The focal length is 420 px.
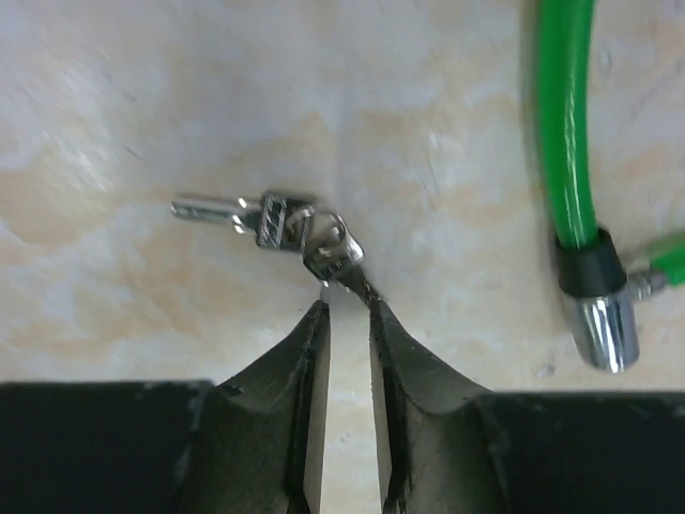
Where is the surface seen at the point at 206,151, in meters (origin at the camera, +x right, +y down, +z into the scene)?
(-0.040, -0.030, 0.118)

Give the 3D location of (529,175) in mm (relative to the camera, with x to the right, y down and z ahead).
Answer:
(59, -27, 136)

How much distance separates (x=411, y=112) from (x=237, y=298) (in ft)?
0.272

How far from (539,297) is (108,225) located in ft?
0.509

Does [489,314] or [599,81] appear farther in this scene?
[489,314]

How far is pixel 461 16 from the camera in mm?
109

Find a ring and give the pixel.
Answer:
(307, 212)

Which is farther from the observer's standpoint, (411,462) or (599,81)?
(599,81)

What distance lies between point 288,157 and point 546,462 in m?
0.106

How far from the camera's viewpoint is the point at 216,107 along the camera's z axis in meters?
0.112

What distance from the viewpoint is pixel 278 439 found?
53mm

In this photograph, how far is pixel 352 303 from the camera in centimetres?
15.2

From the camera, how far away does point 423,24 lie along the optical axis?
0.356 ft

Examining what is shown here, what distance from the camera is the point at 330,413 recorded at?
0.182 m

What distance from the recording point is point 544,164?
0.128 metres

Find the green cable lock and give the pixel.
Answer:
[565,118]

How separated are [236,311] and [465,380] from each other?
9.1cm

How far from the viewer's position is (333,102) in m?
0.116
